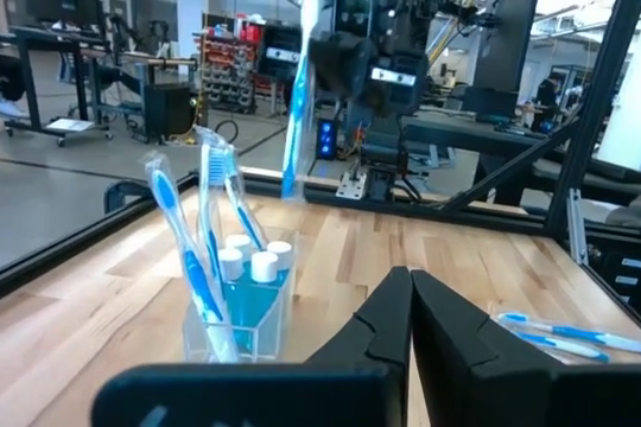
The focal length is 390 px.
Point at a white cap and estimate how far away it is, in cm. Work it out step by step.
Pixel: (265, 261)
Edge pixels: (265, 252), (265, 282)
Apparent size = 282 - 252 = 30 px
Physical size ~ 2.7 cm
Depth = focal length * physical size / apparent size = 390 * 2.7 / 30 = 35.1 cm
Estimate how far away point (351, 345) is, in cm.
6.4
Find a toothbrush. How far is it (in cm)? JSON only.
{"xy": [602, 338], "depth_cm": 47.3}
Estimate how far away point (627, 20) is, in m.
0.60
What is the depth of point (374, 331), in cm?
6.9
